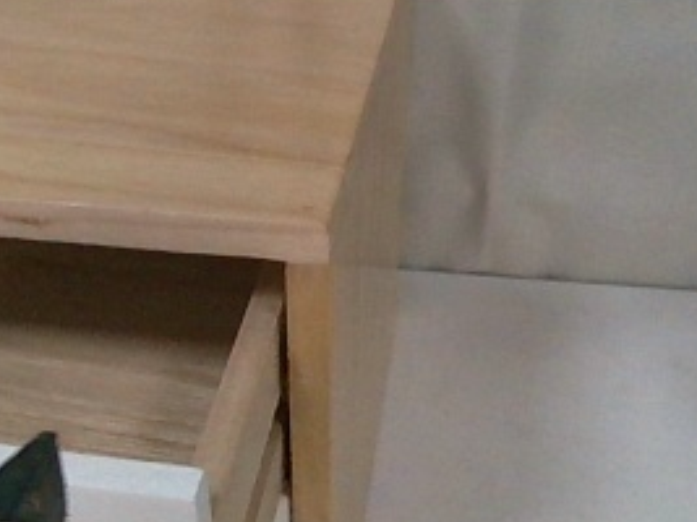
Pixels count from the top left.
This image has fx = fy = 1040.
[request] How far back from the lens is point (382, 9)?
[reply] 40.7 cm
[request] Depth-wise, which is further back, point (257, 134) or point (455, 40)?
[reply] Point (455, 40)
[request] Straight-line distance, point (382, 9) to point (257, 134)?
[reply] 12.3 cm
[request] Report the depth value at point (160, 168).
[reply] 28.8 cm
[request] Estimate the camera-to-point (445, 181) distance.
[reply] 59.5 cm
